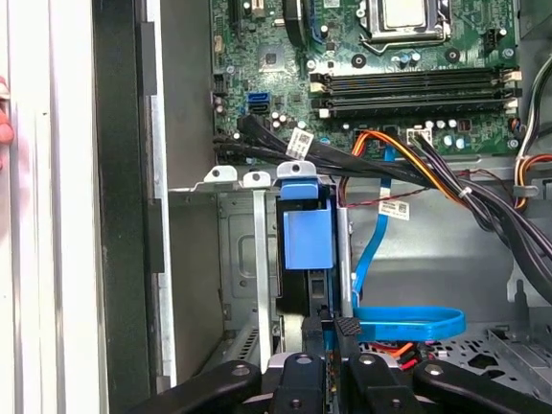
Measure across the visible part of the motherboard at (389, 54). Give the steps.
True size ≈ 24.7 cm
Opposite edges: (213, 54), (516, 54)
Apparent size = 516 - 213 = 303 px
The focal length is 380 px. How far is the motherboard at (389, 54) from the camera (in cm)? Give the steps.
Depth = focal length · true size / apparent size = 380 · 24.7 / 303 = 31.0 cm
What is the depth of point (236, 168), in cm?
32.1
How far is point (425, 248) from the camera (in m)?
0.326
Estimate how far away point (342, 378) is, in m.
0.113
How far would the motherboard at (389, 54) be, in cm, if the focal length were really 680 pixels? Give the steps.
Depth = focal length · true size / apparent size = 680 · 24.7 / 303 = 55.4 cm
